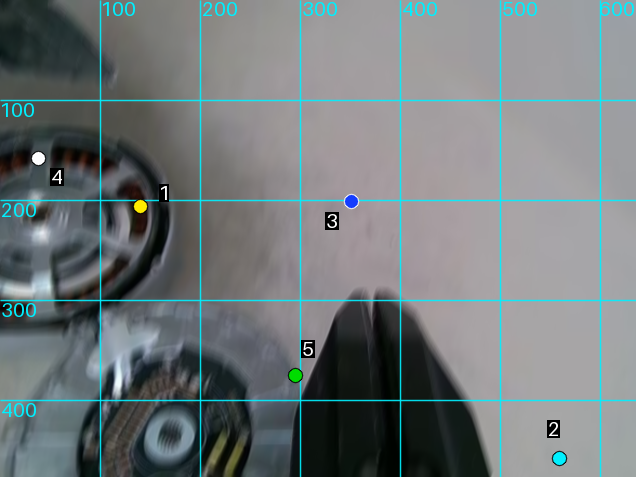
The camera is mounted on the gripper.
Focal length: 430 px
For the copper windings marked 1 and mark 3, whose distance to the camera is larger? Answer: mark 3
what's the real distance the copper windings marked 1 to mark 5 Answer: approximately 4 inches
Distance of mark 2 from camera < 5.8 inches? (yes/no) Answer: no
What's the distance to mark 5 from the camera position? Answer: approximately 5 inches
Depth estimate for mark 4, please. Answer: approximately 6 inches
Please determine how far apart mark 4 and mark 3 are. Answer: approximately 6 inches
